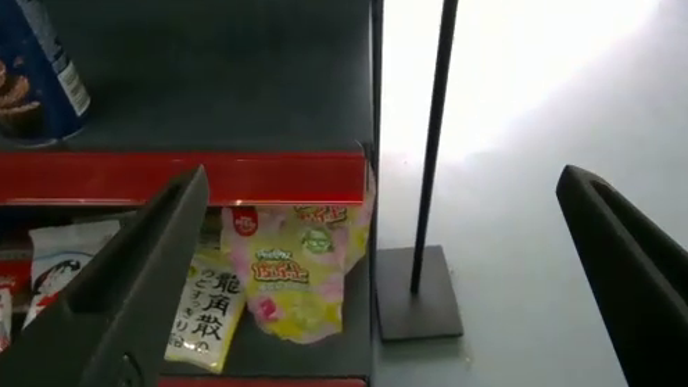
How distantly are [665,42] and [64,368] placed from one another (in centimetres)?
276.4

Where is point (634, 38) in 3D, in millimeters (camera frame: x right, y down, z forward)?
(1423, -760, 2220)

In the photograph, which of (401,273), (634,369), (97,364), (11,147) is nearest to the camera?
(97,364)

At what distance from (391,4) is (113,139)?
2299 millimetres

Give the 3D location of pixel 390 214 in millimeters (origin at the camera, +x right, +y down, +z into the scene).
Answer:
(157, 70, 1525)

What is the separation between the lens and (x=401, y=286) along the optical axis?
125.7cm

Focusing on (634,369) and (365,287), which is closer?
(634,369)

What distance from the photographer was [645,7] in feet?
7.914

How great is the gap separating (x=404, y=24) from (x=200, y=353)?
204.1 cm

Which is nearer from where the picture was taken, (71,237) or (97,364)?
(97,364)

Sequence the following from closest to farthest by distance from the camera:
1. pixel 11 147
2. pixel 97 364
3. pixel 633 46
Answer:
pixel 97 364 → pixel 11 147 → pixel 633 46

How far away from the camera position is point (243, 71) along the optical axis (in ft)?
1.309

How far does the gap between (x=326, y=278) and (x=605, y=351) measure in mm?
1004

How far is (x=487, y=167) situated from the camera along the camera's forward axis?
166.8 centimetres

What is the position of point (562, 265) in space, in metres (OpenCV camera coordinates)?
(0.670, 0.221, 1.390)

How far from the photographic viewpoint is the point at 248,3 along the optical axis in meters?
0.510

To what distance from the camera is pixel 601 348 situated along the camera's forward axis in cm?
121.3

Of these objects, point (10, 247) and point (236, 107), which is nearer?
point (236, 107)

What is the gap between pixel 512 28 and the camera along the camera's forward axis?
227.9 cm

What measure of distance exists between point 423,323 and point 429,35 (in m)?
1.526

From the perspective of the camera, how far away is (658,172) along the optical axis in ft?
5.456

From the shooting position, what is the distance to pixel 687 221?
1517mm

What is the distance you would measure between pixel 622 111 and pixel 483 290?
1.108 m
